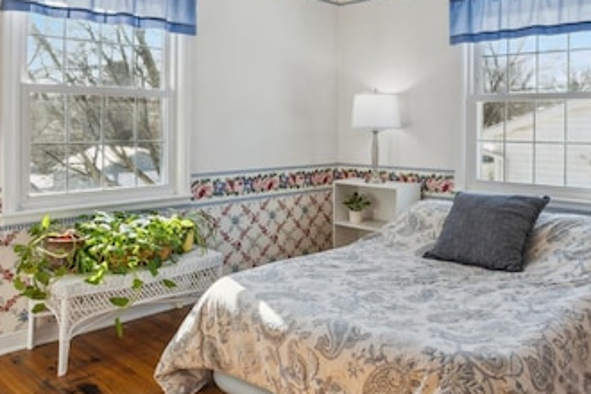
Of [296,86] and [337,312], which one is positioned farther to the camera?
[296,86]

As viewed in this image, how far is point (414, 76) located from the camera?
174 inches

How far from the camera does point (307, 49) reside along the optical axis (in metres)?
4.71

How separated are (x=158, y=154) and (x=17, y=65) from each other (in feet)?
3.39

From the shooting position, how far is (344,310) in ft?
8.15

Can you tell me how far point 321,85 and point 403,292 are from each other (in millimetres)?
2508

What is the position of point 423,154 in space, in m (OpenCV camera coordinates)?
(0.98, -0.32, 4.42)

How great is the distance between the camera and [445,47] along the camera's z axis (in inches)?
166

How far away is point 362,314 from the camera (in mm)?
2443

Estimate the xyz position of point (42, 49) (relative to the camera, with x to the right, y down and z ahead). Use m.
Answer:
(-1.43, -0.85, 3.41)

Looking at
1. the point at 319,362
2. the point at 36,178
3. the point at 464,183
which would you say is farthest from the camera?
the point at 464,183

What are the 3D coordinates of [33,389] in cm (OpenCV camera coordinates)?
(-121, 88, 300)

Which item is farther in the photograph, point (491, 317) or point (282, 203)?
point (282, 203)

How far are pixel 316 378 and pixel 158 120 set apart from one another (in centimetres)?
225

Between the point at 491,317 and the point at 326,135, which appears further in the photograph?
the point at 326,135

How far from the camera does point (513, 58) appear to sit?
3910 mm

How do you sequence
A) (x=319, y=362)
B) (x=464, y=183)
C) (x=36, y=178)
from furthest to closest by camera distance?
(x=464, y=183) → (x=36, y=178) → (x=319, y=362)

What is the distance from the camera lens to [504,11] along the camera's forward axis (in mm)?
3805

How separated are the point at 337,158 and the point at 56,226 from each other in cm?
236

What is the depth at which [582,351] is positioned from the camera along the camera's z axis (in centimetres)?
232

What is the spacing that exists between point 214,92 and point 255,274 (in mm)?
1659

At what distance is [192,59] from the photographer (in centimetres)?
399

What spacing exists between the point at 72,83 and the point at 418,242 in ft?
7.45
